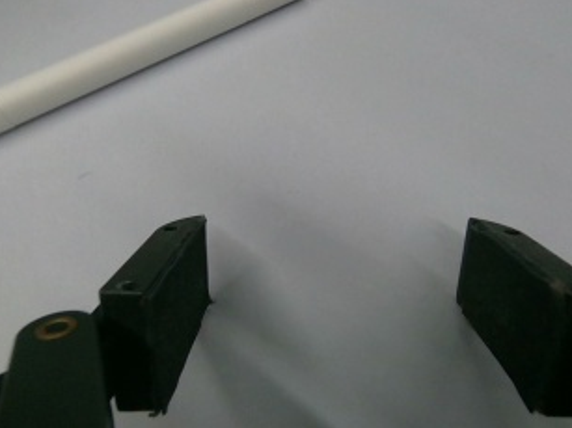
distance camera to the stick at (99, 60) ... 13.5 cm
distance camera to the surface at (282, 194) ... 12.1 cm
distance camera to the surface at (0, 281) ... 11.0 cm
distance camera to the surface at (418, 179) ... 12.3 cm
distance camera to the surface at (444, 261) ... 11.1 cm
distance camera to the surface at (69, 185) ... 12.4 cm
